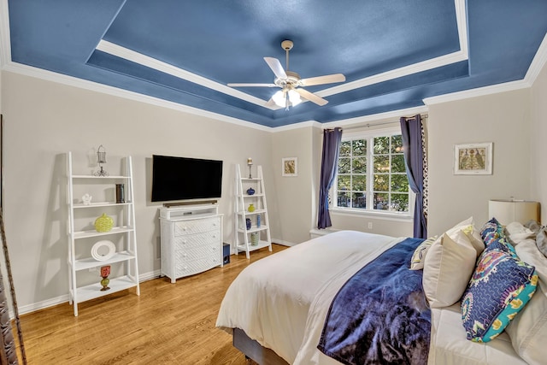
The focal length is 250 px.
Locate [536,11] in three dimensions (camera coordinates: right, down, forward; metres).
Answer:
(1.74, -1.13, 1.67)

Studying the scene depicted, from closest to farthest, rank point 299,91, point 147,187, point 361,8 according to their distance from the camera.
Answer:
point 361,8
point 299,91
point 147,187

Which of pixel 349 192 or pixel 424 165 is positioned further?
pixel 349 192

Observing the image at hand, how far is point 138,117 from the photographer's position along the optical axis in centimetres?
331

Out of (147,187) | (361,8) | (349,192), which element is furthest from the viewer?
(349,192)

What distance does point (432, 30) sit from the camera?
2.24m

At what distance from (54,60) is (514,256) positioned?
3.82m

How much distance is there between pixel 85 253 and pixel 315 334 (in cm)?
282

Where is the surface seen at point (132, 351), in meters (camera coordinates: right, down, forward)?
(-1.12, 1.34, 2.00)

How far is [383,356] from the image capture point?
1.18m

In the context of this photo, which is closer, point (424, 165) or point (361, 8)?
point (361, 8)

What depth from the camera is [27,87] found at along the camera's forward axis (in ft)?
8.23

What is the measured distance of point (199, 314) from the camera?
2.54 meters

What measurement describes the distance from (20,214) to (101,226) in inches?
27.0

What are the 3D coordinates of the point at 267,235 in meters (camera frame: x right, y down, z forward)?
(-0.11, 1.00, 4.76)

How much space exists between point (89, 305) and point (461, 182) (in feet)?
15.1

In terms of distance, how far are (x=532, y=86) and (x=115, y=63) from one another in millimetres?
4430

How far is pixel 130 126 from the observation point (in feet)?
10.6

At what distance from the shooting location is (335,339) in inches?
51.4

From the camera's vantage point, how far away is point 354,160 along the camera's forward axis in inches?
185

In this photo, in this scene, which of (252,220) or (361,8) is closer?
(361,8)

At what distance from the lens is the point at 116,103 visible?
3.10 metres

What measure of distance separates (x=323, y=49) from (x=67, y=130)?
2.88 meters
